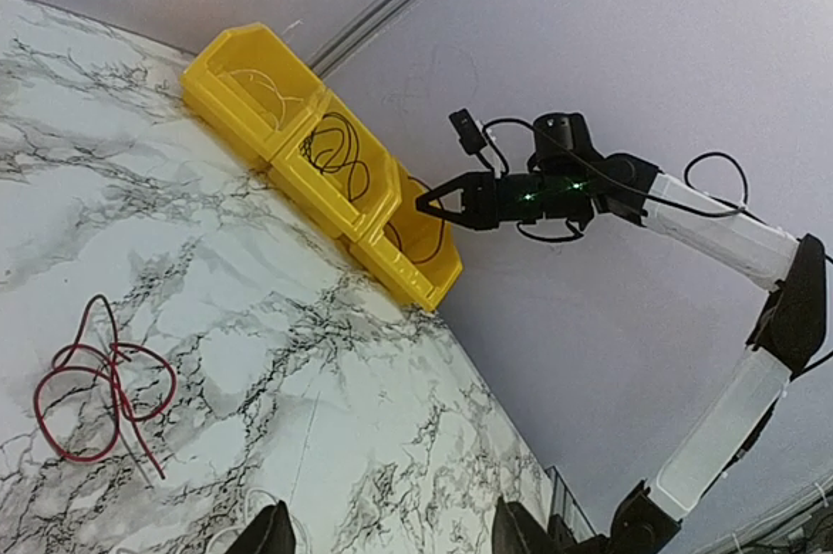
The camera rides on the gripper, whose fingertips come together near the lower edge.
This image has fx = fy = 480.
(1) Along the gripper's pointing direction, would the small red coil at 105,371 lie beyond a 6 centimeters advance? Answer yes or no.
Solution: yes
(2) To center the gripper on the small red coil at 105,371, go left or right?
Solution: left
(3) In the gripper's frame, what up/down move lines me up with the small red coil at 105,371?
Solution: 4.1 centimeters down
